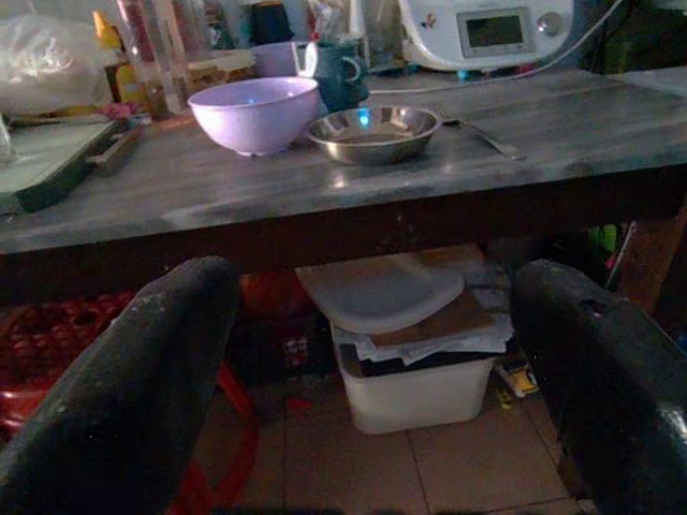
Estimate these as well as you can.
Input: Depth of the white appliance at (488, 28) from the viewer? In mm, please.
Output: 699
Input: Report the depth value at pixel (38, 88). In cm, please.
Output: 60.7
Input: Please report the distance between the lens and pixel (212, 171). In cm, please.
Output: 43.8
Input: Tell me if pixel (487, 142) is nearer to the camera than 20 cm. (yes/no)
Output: no
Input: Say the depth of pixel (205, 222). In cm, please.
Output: 37.5
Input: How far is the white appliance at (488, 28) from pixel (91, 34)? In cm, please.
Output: 60.5
